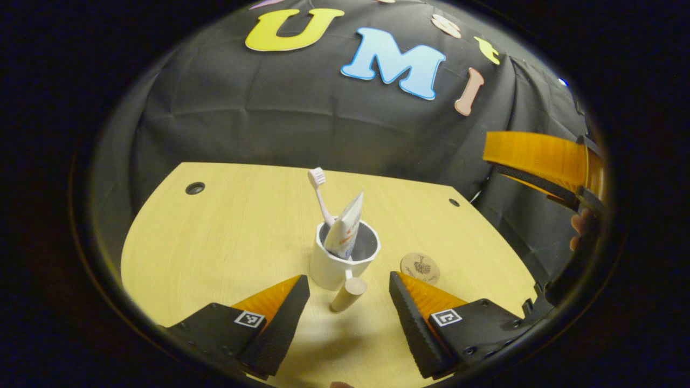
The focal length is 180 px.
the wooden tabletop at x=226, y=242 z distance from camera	248 mm
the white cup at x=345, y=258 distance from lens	189 mm
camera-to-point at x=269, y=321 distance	63 mm
